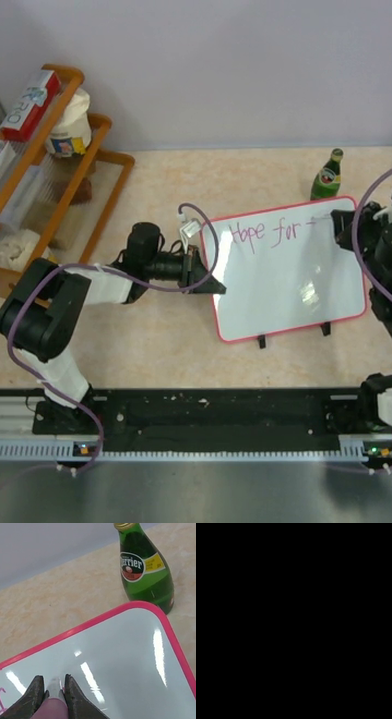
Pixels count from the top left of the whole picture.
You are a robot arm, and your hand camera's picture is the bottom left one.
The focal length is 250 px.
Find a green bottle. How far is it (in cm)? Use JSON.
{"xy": [142, 559], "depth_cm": 31.1}
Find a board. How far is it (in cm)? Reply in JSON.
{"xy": [130, 660], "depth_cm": 20.3}
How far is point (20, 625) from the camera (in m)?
0.568
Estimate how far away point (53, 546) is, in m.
0.577
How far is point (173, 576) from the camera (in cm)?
42.9
